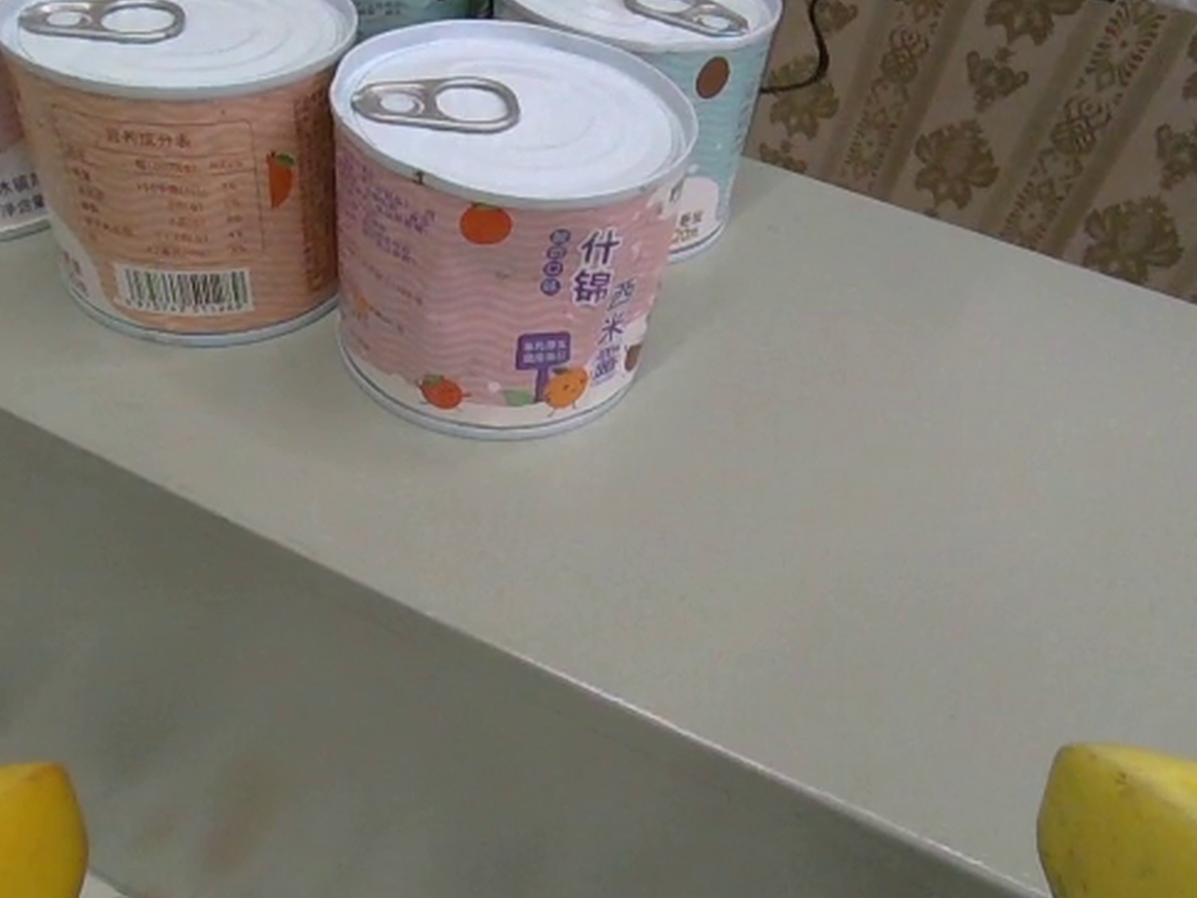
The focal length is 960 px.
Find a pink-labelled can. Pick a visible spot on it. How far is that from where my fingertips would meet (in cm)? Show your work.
Where the fingertips would meet: at (560, 802), depth: about 9.4 cm
Pink-labelled can: at (509, 154), depth: about 18.5 cm
Forward = object depth - fingertip depth = 18.5 - 9.4 = 9.1 cm
Right of the fingertips: about -0.8 cm
Down from the fingertips: about -9.1 cm
Distance = sqrt(forward^2 + right^2 + down^2) = sqrt(9.1^2 + (-0.8)^2 + (-9.1)^2) = 12.9 cm
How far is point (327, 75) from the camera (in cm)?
20.0
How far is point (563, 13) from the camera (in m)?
0.231
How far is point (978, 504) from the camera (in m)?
0.214
